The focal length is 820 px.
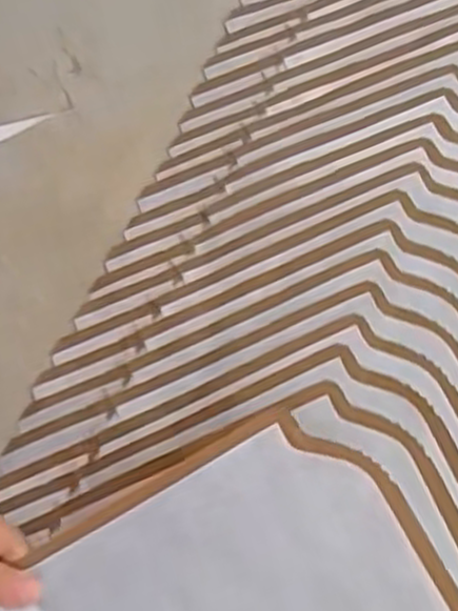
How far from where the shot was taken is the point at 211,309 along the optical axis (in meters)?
0.597

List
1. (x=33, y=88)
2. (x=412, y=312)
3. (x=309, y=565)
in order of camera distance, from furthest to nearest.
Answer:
1. (x=33, y=88)
2. (x=412, y=312)
3. (x=309, y=565)

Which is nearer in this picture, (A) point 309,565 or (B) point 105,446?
(A) point 309,565

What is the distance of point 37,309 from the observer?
61.7 centimetres

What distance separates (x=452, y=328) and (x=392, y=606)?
18.2 centimetres

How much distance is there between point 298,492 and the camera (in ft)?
1.635

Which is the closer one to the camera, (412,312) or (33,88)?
(412,312)

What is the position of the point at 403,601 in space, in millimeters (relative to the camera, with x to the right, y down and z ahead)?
(103, 170, 490)

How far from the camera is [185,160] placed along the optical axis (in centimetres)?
64.0

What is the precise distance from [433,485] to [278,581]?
11.8 centimetres

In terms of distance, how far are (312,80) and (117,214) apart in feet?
0.614

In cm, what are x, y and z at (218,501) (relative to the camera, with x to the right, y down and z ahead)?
(-0.4, 11.2, 50.0)

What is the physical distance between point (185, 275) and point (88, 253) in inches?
2.93

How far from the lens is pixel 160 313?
0.602 m

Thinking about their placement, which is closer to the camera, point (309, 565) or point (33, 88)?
point (309, 565)

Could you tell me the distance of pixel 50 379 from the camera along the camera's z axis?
60.3 centimetres

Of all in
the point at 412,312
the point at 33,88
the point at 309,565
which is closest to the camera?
the point at 309,565

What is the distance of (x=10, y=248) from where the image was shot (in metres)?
0.630

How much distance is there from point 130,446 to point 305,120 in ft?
0.900

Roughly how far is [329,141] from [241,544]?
0.299 metres

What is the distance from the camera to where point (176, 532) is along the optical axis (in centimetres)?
50.1

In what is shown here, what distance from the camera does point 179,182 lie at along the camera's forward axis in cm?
63.6

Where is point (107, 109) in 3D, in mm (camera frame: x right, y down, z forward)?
(-98, -161, 677)
